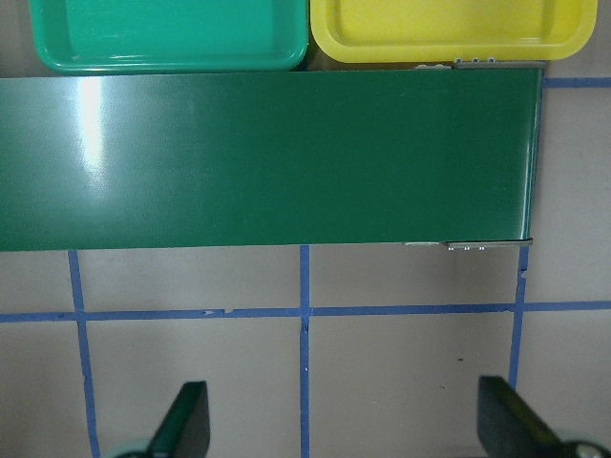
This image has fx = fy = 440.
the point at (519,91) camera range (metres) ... 0.38
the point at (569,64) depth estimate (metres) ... 0.44
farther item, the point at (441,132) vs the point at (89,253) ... point at (89,253)
